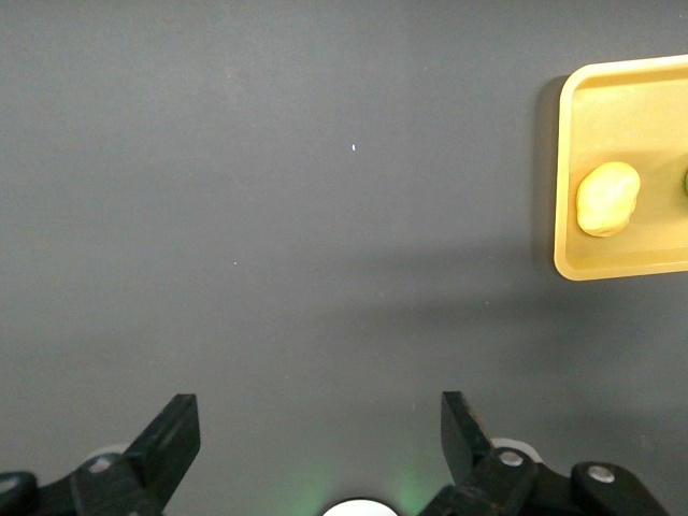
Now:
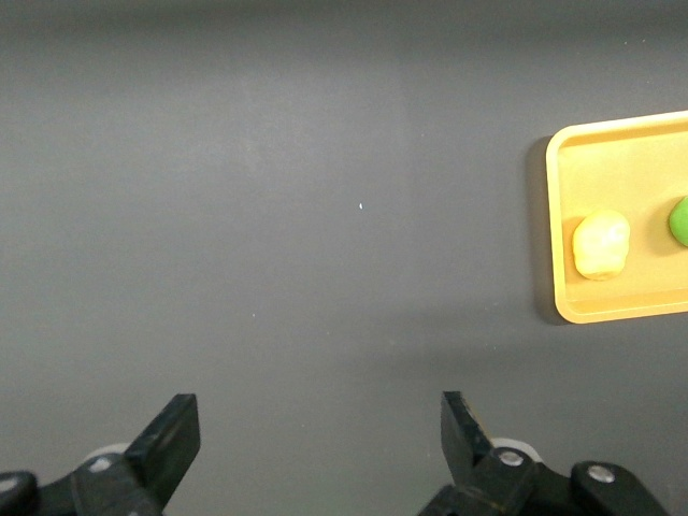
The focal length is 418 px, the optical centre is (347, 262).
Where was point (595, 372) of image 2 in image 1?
[585, 329]
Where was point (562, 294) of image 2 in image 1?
[561, 249]
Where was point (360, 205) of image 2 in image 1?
[353, 147]
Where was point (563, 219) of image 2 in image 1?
[571, 170]
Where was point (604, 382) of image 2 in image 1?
[593, 338]
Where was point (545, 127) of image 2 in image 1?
[562, 64]
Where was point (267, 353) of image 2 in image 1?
[249, 303]
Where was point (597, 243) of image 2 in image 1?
[605, 197]
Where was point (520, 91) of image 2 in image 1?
[538, 21]
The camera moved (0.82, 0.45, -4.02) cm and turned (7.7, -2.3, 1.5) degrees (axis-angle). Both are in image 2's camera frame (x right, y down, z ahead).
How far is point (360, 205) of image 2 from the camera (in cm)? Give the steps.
Same point in image 1: (353, 147)
Lens distortion: small
With the camera's turn undone = (353, 147) rotated by (-7.7, 2.3, -1.5) degrees = (367, 205)
Disparity in x = 367 - 360 = 7 px, too small to triangulate
Depth: about 57.9 cm
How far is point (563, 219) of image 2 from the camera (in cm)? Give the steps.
Same point in image 1: (571, 170)
Lens distortion: small
With the camera's turn undone = (571, 170) rotated by (-7.7, 2.3, -1.5) degrees = (586, 220)
Disparity in x = 586 - 563 = 23 px
Pixels from centre = 586 - 347 = 239 px
Depth = (focal length * move right - pixels from centre * move ahead) / disparity = (418 * 0.82 - 239 * (-4.02)) / 23 = (342.76 - (-960.78)) / 23 = 1303.54 / 23 = 56.7 cm
